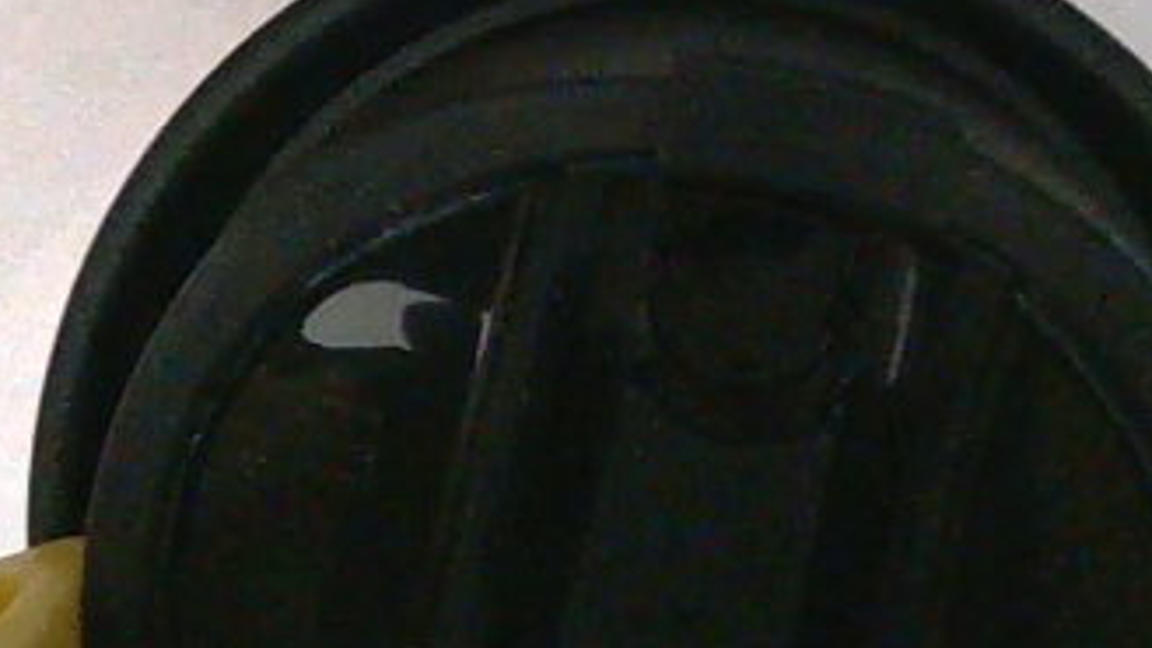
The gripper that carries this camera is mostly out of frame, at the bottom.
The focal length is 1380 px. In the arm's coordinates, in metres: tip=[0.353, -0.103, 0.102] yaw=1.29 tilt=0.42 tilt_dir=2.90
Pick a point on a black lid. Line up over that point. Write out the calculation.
Black lid: pixel (677, 509)
Where the gripper would land: (671, 618)
Offset right in the image ~ 0.000 m
Offset up in the image ~ 0.012 m
Image right, in the arm's axes = (cos(yaw), sin(yaw)) = (cos(1.29), sin(1.29)) = (0.277, 0.961)
Image up, in the arm's axes = (-sin(yaw), cos(yaw)) = (-0.961, 0.277)
Move = offset right * image right + offset up * image up = 0.000 * (0.277, 0.961) + 0.012 * (-0.961, 0.277) = (-0.012, 0.003) m
New position = tip + move = (0.353, -0.103) + (-0.012, 0.003) = (0.341, -0.100) m
Length of the move = sqrt((-0.012)**2 + 0.003**2) = 0.012 m
Lined up to begin with (within 0.02 m)? 0.012 < 0.02, so yes
